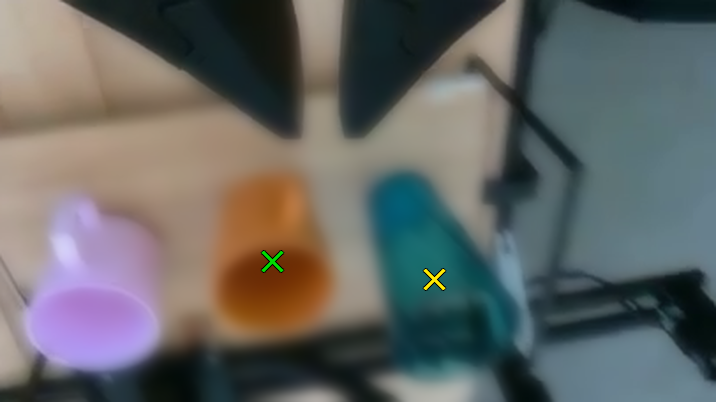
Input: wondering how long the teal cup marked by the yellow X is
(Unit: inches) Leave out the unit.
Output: 6.0
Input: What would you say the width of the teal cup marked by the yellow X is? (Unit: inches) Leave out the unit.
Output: 3.0
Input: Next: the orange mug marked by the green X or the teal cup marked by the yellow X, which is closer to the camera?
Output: teal cup
